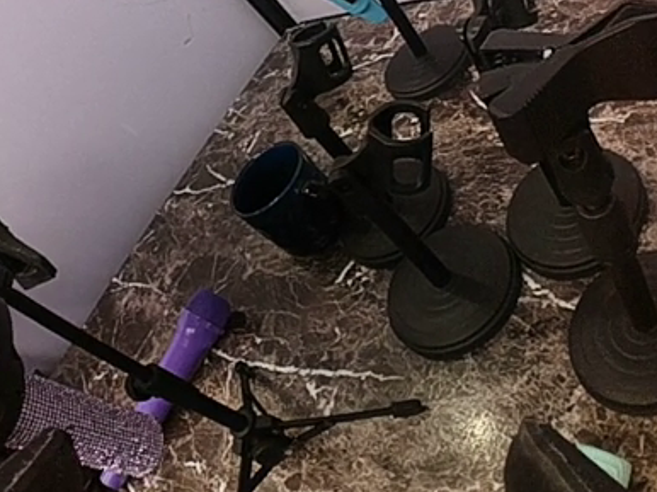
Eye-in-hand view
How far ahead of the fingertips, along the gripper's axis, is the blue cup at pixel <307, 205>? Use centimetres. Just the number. 40.5
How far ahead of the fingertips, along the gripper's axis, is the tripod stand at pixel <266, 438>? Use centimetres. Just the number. 21.6
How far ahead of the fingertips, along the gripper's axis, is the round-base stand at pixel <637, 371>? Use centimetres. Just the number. 14.8
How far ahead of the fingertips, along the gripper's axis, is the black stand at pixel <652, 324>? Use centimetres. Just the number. 16.6
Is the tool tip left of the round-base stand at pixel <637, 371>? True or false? true
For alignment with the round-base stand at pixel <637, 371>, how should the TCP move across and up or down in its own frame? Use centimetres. right 20.1; down 14.5
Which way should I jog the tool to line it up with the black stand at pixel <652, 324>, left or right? right
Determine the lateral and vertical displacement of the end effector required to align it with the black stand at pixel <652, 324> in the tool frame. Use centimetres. right 21.3; down 12.4
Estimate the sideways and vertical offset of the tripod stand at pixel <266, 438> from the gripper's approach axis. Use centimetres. left 2.2; down 26.9
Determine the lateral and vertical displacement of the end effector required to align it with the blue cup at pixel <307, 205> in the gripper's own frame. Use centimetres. right 1.0; down 17.3
